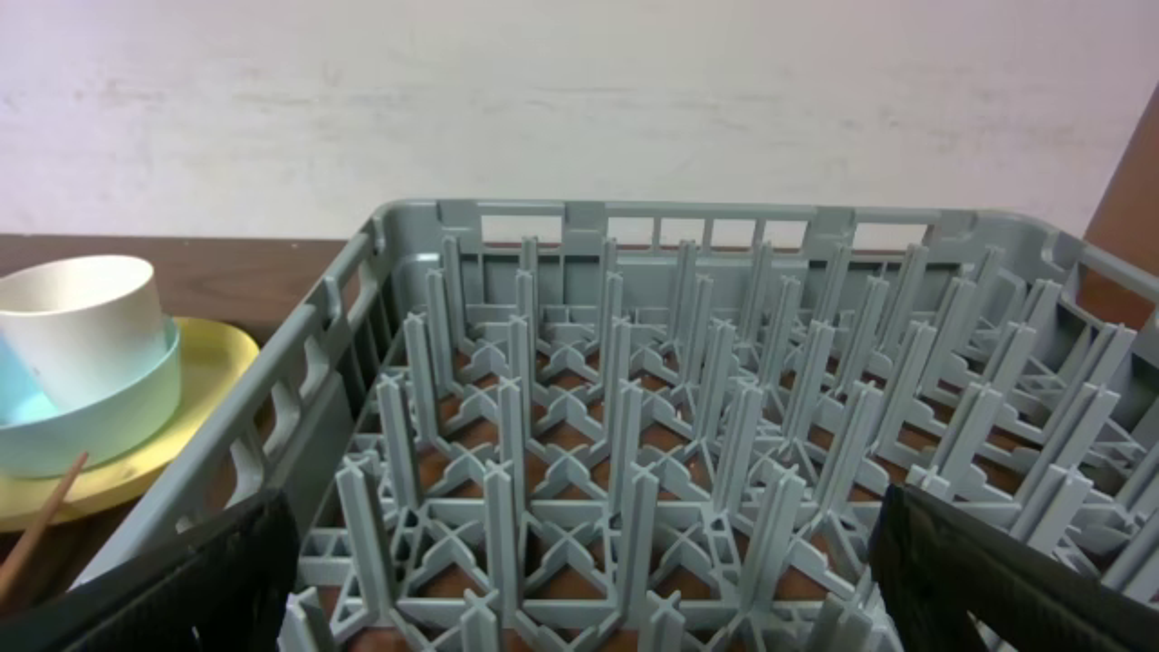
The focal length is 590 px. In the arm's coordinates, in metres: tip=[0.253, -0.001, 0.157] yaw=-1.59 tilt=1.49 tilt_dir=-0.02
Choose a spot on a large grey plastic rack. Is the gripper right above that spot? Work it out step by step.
Large grey plastic rack: pixel (674, 361)
Going straight down, the gripper lands: below the picture
Offset right in the picture ≈ 0.069 m
Offset up in the picture ≈ 0.294 m
Picture right, in the arm's axes = (cos(yaw), sin(yaw)) = (cos(-1.59), sin(-1.59)) = (-0.019, -1.000)
Picture up, in the arm's axes = (-sin(yaw), cos(yaw)) = (1.000, -0.019)
Move = offset right × picture right + offset up × picture up = 0.069 × (-0.019, -1.000) + 0.294 × (1.000, -0.019) = (0.293, -0.075) m
Target = tip + move = (0.253, -0.001) + (0.293, -0.075) = (0.546, -0.076) m
Length of the move = √(0.293² + (-0.075)²) = 0.302 m
Lined up (within 0.02 m)? 0.302 ≥ 0.02, so no
